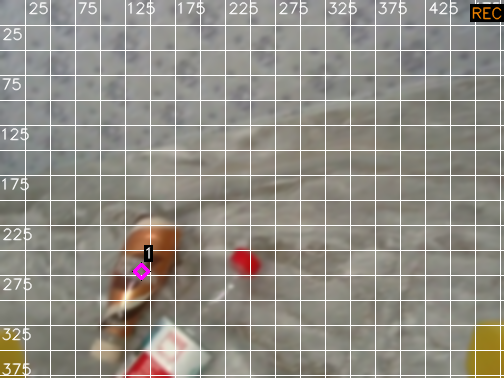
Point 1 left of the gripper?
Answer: yes
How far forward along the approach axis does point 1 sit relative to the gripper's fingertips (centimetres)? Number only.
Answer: 33.8
